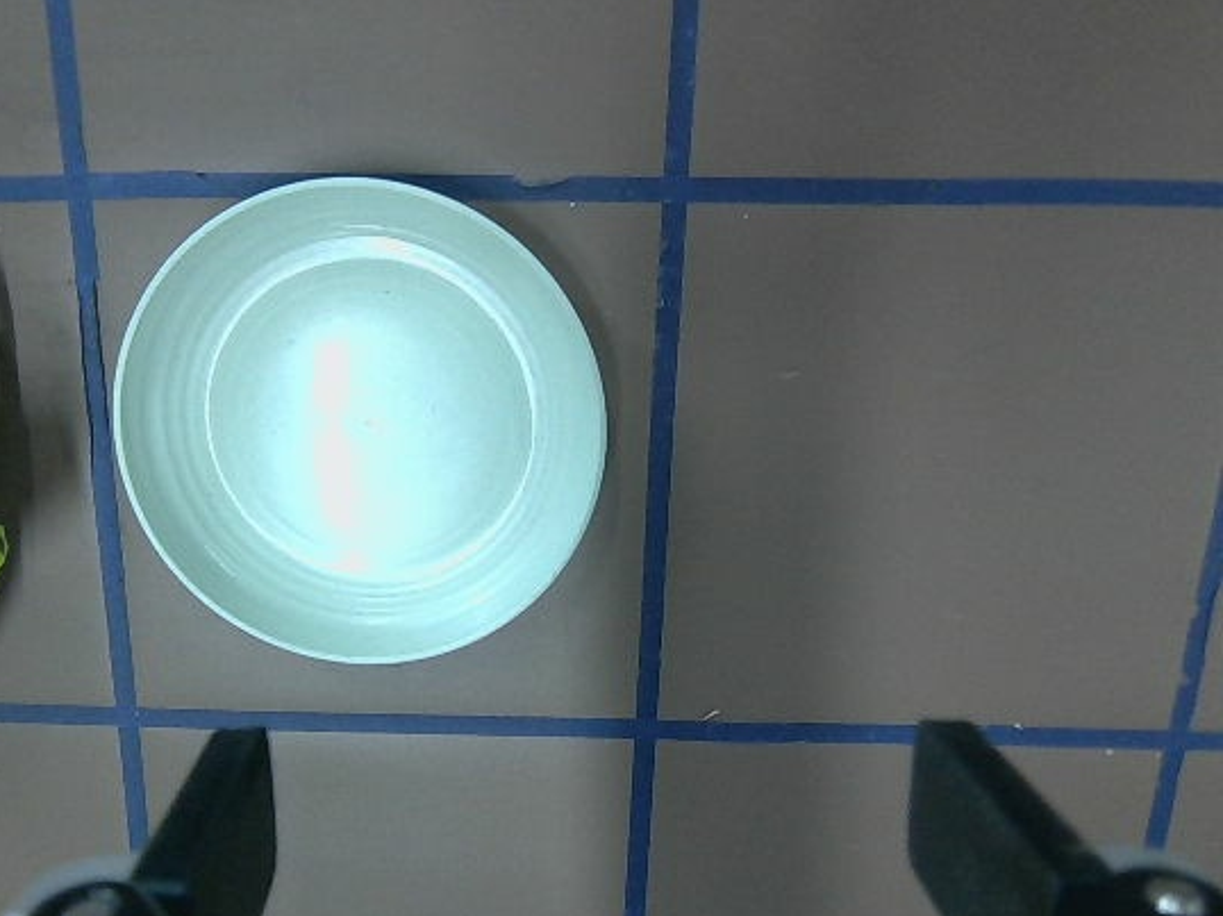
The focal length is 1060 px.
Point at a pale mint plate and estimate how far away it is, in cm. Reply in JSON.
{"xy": [362, 412], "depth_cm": 44.0}
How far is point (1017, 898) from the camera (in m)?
0.11
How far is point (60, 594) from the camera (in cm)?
47.4
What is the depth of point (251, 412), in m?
0.44
